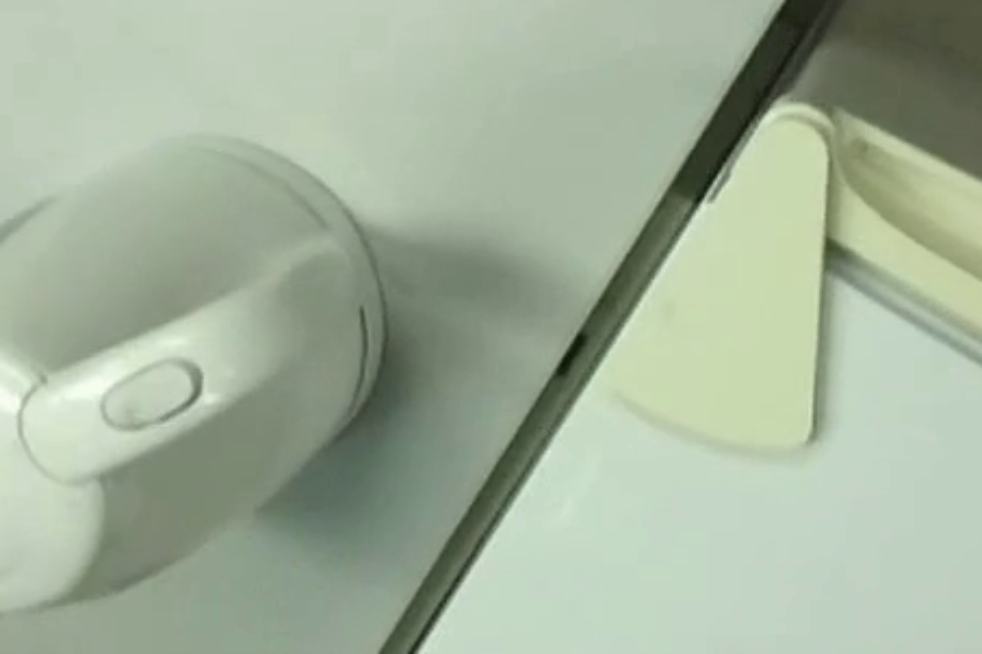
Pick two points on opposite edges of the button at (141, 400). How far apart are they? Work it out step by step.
Real size ≈ 4.1 cm
Opposite edges: (104, 417), (199, 375)
Apparent size = sqrt((199 - 104)^2 + (417 - 375)^2) = 104 px
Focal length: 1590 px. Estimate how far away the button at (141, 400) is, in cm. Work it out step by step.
Depth = focal length * real size / apparent size = 1590 * 4.1 / 104 = 62.7 cm
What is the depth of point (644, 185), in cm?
72.0
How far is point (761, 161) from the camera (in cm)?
54.0
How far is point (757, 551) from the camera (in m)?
0.589
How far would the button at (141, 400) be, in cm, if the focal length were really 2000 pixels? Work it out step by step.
Depth = focal length * real size / apparent size = 2000 * 4.1 / 104 = 78.8 cm
